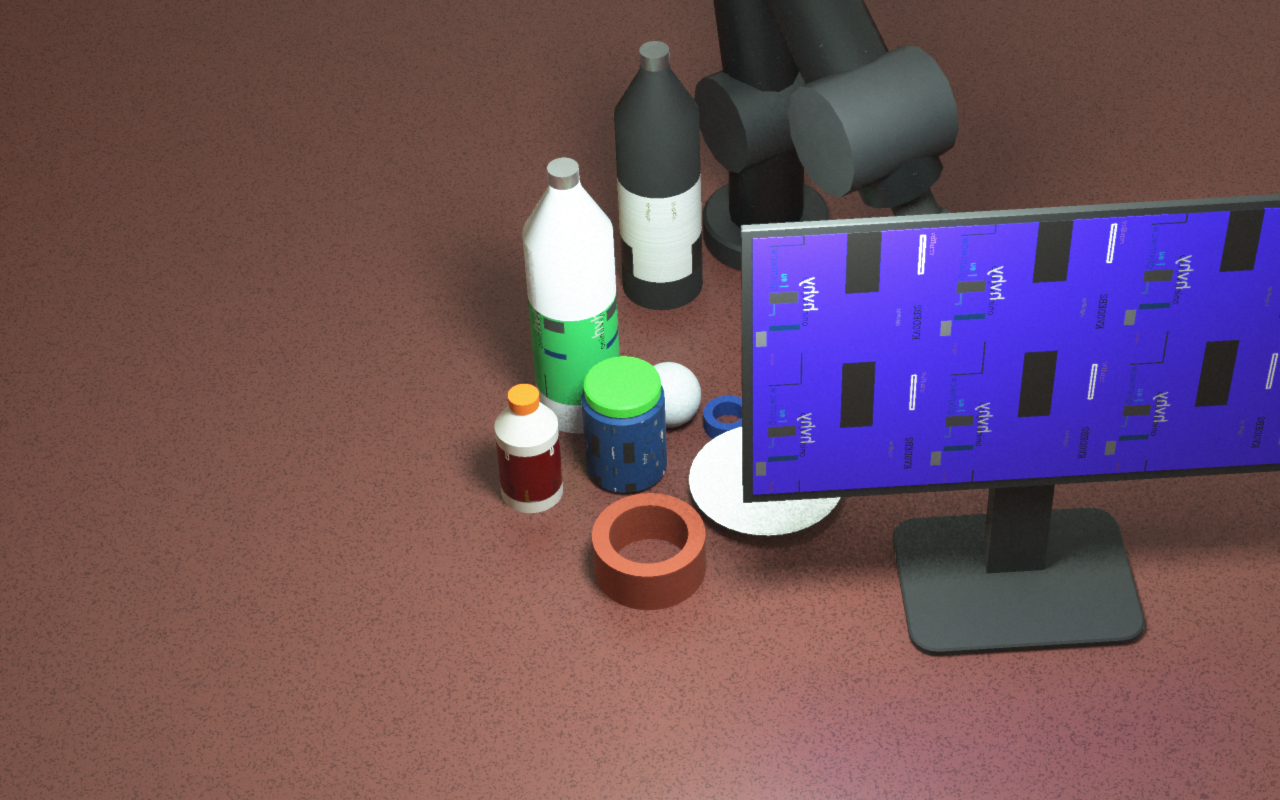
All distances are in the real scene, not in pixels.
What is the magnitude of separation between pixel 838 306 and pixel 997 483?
0.273 metres

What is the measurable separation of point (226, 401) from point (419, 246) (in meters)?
0.307

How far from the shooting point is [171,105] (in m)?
2.818

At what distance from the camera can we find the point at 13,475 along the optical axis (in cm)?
237.0

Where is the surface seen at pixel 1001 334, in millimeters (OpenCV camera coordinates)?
(309, -56, 1989)

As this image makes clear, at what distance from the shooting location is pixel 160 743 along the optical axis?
211.5cm

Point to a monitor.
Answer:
[1011, 390]

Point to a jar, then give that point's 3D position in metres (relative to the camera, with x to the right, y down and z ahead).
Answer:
[624, 424], at (-0.015, 0.024, 2.250)

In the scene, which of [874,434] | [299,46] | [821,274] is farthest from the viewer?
[299,46]

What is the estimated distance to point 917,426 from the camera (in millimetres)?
2061

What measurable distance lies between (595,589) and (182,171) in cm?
82.9

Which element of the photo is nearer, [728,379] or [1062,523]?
[1062,523]

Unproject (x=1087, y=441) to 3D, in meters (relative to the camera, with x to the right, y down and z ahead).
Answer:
(0.401, 0.037, 2.085)

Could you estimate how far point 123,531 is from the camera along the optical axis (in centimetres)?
230.8

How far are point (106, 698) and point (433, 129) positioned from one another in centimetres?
89.0

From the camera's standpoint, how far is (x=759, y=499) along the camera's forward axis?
2116mm

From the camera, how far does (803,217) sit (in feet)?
8.429

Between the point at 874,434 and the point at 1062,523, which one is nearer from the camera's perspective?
the point at 874,434

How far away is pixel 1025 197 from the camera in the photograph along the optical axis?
8.649ft
